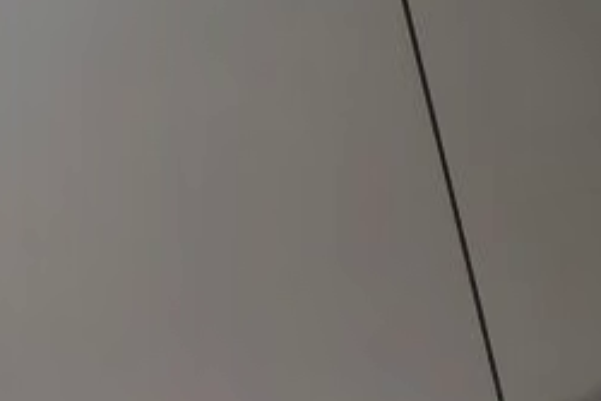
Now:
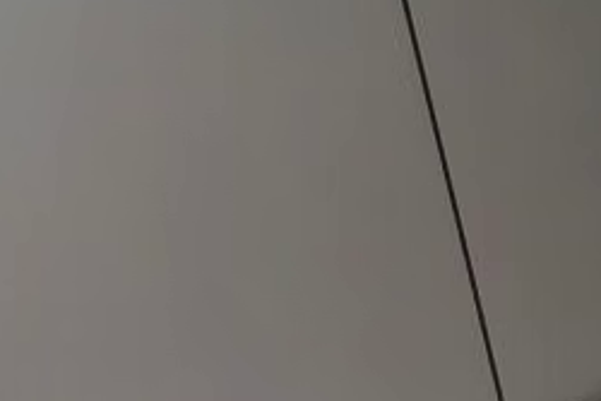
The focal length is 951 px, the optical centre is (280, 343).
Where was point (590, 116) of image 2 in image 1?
[590, 116]
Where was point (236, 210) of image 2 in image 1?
[237, 209]
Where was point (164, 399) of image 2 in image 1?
[164, 399]
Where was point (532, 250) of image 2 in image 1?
[532, 250]
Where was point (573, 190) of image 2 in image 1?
[573, 190]
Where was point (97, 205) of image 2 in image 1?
[97, 204]
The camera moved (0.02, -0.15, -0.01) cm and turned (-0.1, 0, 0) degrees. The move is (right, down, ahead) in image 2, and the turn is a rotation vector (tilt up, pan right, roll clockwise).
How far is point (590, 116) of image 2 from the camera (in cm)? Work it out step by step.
In image 1: (590, 116)
Lens distortion: small
Without the rotation = (590, 116) rotated by (0.1, 0, 0) degrees = (590, 114)
Parallax in y = 114 - 116 = -2 px, too small to triangulate
Depth by eye ≈ 64.3 cm
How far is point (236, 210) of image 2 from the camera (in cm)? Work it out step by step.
In image 1: (237, 209)
Lens distortion: small
Without the rotation = (237, 209) rotated by (0.1, 0, 0) degrees = (237, 207)
Parallax in y = 207 - 210 = -3 px, too small to triangulate
Depth by eye ≈ 53.4 cm
